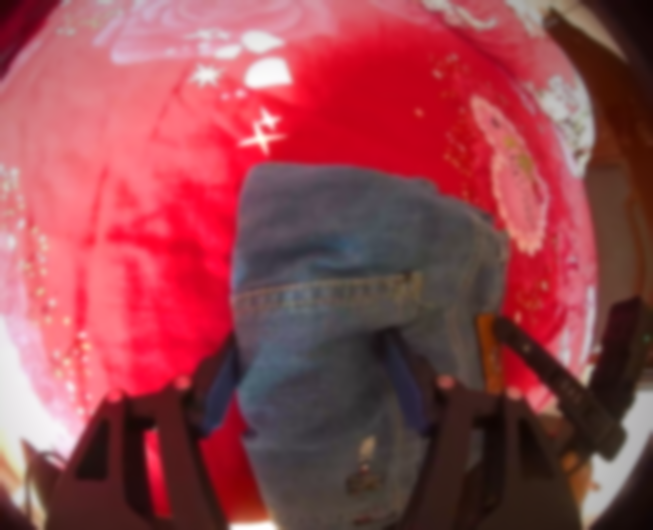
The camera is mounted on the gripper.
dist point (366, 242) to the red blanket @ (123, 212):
12.7 centimetres
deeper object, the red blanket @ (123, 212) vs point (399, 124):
Point (399, 124)
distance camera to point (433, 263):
11.4 centimetres
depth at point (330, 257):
10.0 centimetres
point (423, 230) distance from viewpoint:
11.0 centimetres
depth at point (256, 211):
10.3 centimetres
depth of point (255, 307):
9.7 centimetres
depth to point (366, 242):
10.3 centimetres
